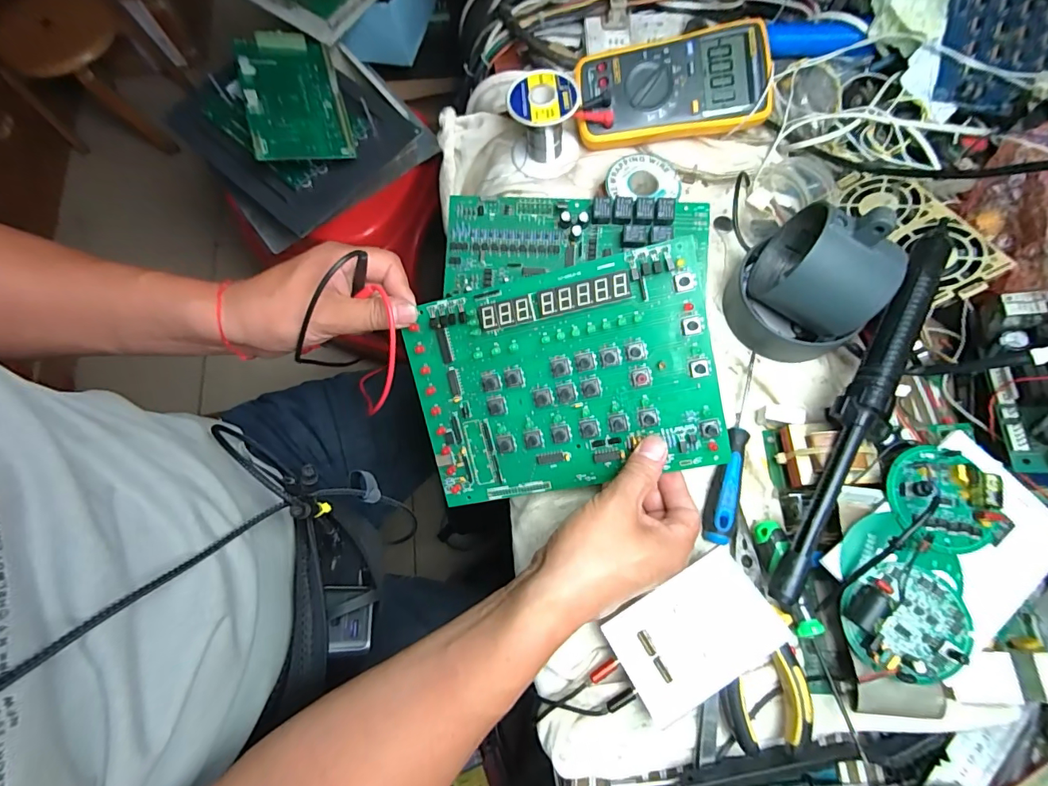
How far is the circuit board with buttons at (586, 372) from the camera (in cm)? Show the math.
Opposite edges: (418, 397), (711, 347)
True size across the view ≈ 21.8 cm
Size in the image = √((711 − 418)² + (397 − 347)²) = 297 px
Focal length ≈ 460 px
Distance from the camera = focal length × true size ÷ size in the image = 460 × 21.8 ÷ 297 = 33.8 cm
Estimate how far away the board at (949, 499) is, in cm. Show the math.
Opposite edges: (885, 498), (1003, 498)
True size across the view ≈ 7.9 cm
Size in the image = 1003 − 885 = 118 px
Distance from the camera = focal length × true size ÷ size in the image = 460 × 7.9 ÷ 118 = 30.8 cm
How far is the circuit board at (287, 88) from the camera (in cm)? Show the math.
Opposite edges: (294, 32), (294, 161)
True size across the view ≈ 16.9 cm
Size in the image = 161 − 32 = 129 px
Distance from the camera = focal length × true size ÷ size in the image = 460 × 16.9 ÷ 129 = 60.3 cm
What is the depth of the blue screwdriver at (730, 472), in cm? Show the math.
Opposite edges: (750, 353), (716, 544)
True size across the view ≈ 15.7 cm
Size in the image = √((750 − 716)² + (544 − 353)²) = 194 px
Distance from the camera = focal length × true size ÷ size in the image = 460 × 15.7 ÷ 194 = 37.2 cm
